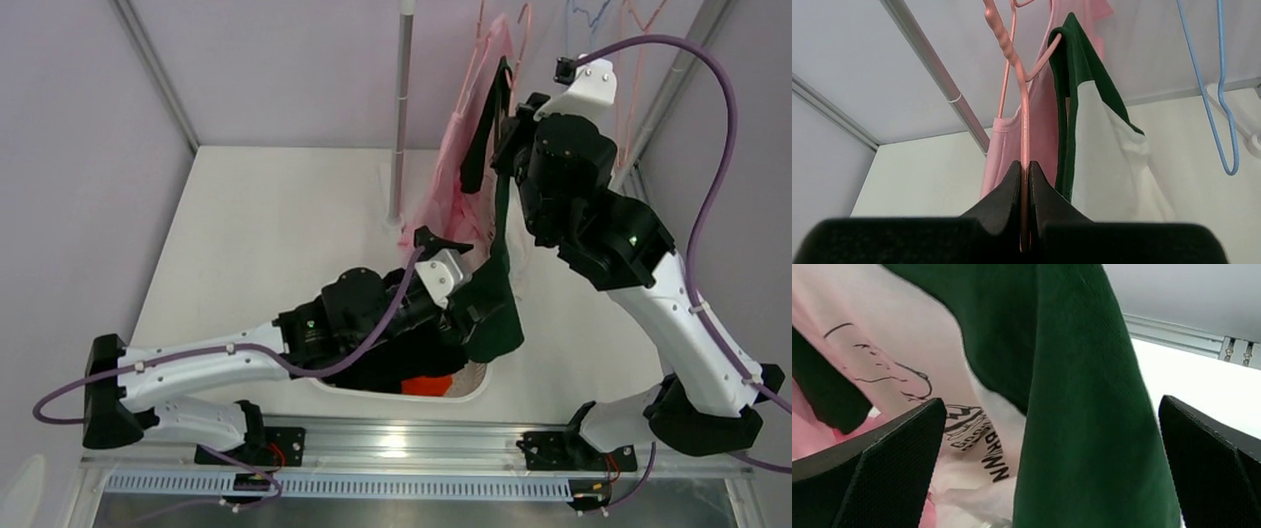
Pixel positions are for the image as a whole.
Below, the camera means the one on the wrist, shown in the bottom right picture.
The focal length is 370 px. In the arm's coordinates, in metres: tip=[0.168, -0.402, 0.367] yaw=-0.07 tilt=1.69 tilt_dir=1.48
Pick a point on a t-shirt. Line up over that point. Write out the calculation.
T-shirt: at (1060, 369)
Where the gripper would land: (1050, 406)
Error right in the image ≈ 0.009 m
Error up in the image ≈ -0.007 m (measured parallel to the ground, though from here the point appears above the landing spot)
Image right, in the arm's axes = (cos(yaw), sin(yaw)) = (cos(-0.07), sin(-0.07)) = (0.998, -0.070)
Image up, in the arm's axes = (-sin(yaw), cos(yaw)) = (0.070, 0.998)
Move = error right × image right + error up × image up = 0.009 × (0.998, -0.070) + (-0.007) × (0.070, 0.998) = (0.008, -0.008) m
Goal = tip + move = (0.168, -0.402) + (0.008, -0.008) = (0.176, -0.410) m
Distance to move = √(0.008² + (-0.008)²) = 0.011 m
Already lined up (within 0.02 m)? 0.011 < 0.02, so yes
